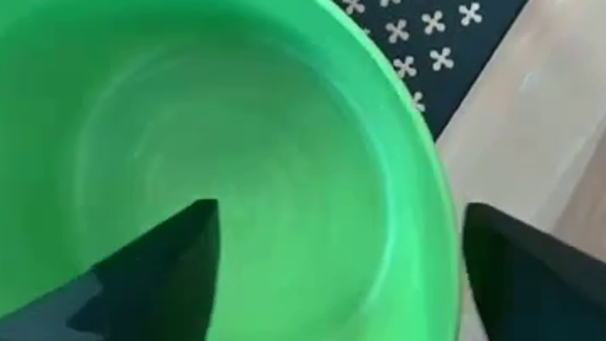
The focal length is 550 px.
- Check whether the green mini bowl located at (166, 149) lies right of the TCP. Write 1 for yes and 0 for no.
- 0
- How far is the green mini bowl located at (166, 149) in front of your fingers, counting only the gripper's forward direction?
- ~5.7 centimeters.
